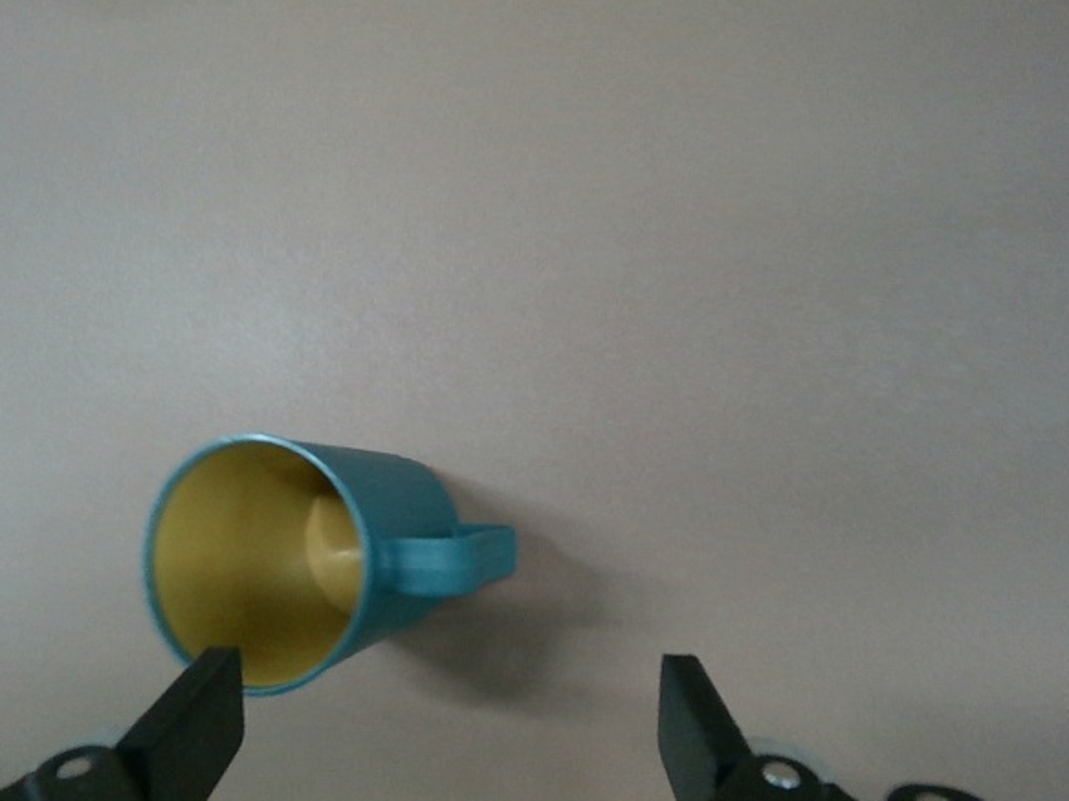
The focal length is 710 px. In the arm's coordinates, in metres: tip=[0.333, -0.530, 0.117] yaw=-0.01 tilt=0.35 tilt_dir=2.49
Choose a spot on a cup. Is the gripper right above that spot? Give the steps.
Cup: at (294, 552)
Spot straight below the gripper: (561, 613)
Gap right in the picture ~ -0.108 m
Gap up in the picture ~ 0.025 m
Picture right, in the arm's axes = (cos(yaw), sin(yaw)) = (cos(-0.01), sin(-0.01)) = (1.000, -0.010)
Picture up, in the arm's axes = (-sin(yaw), cos(yaw)) = (0.010, 1.000)
Move = gap right * picture right + gap up * picture up = -0.108 * (1.000, -0.010) + 0.025 * (0.010, 1.000) = (-0.108, 0.026) m
Target = tip + move = (0.333, -0.530) + (-0.108, 0.026) = (0.225, -0.504) m
Length of the move = sqrt((-0.108)**2 + 0.026**2) = 0.111 m
Lined up (within 0.02 m)? 0.111 >= 0.02, so no
